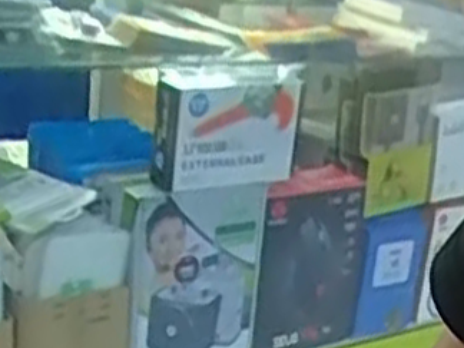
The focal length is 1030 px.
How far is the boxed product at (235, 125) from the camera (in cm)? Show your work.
Edge pixels: (153, 135), (296, 135)
Real size ≈ 14.2 cm
Apparent size = 296 - 153 = 143 px
Depth = focal length × real size / apparent size = 1030 × 14.2 / 143 = 102.3 cm
